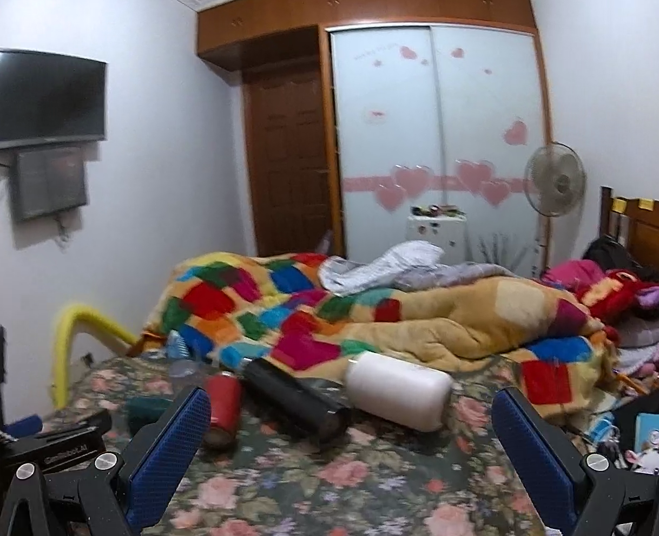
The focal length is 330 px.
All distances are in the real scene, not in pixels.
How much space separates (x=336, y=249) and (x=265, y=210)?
100.6cm

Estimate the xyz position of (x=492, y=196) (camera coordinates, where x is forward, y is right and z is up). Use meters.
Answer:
(2.067, 1.100, 0.510)

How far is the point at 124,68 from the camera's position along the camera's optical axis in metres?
1.422

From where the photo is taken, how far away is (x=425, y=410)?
0.366 metres

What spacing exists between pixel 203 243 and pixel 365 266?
1.626 metres

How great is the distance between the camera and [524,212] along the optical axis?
2.032 m

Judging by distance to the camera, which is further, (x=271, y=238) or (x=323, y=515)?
(x=271, y=238)

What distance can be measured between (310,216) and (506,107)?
73.87 inches

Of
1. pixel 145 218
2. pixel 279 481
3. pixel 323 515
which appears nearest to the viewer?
pixel 323 515

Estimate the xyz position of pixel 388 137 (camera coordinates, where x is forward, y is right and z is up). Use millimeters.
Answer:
(2126, 389, 886)

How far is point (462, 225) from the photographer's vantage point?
1.844 m

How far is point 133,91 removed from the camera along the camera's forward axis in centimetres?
154.2

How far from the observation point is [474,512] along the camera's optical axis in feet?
0.877

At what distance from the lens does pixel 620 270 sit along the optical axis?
31.79 inches

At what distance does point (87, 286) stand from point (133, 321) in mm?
391

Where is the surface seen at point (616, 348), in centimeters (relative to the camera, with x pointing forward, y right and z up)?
(69.7, 84.7, -21.7)

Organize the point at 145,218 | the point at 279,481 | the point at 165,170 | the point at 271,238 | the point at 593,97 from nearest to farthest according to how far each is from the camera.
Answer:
the point at 279,481 < the point at 593,97 < the point at 145,218 < the point at 165,170 < the point at 271,238

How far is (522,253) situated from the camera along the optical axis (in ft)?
6.838

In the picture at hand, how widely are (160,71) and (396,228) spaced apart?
6.546 ft

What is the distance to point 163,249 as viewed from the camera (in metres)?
1.955

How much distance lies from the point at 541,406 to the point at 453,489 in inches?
13.88

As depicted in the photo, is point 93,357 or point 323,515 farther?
point 93,357
